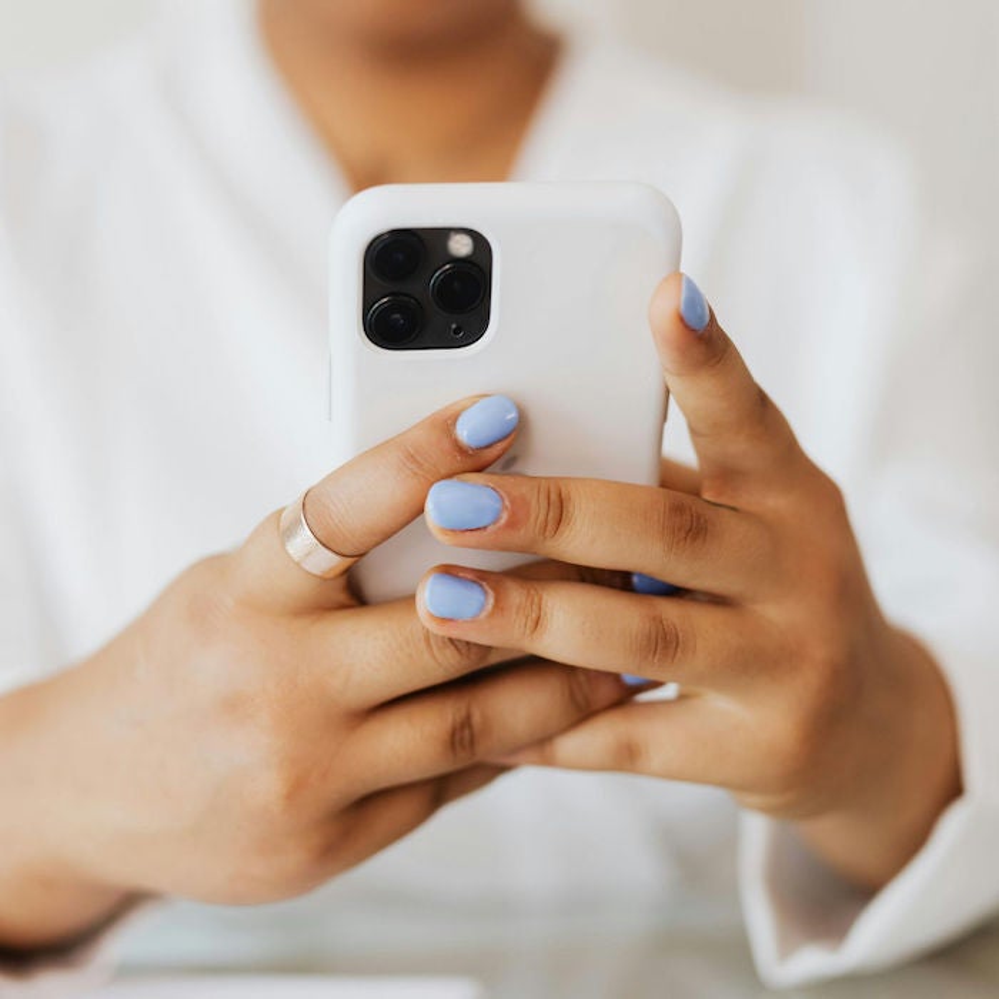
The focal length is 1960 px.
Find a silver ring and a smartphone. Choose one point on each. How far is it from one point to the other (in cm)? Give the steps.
Silver ring: pixel (310, 544), depth ~ 41.2 cm
Smartphone: pixel (501, 331), depth ~ 41.4 cm
Gap across the image ~ 6.0 cm
Depth gap = 41.4 - 41.2 = 0.2 cm
Total distance = sqrt(gap across the image**2 + depth gap**2) = sqrt(6.0**2 + 0.2**2) = 6.0 cm
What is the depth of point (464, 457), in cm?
40.7
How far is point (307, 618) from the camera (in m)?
0.432
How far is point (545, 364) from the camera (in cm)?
41.8
